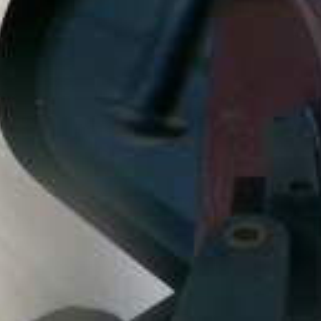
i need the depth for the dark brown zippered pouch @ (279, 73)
about 12.7 cm
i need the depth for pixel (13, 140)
about 31.4 cm
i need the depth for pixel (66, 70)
about 33.3 cm
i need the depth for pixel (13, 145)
about 31.1 cm
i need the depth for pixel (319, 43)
about 11.5 cm
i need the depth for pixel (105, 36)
about 31.7 cm
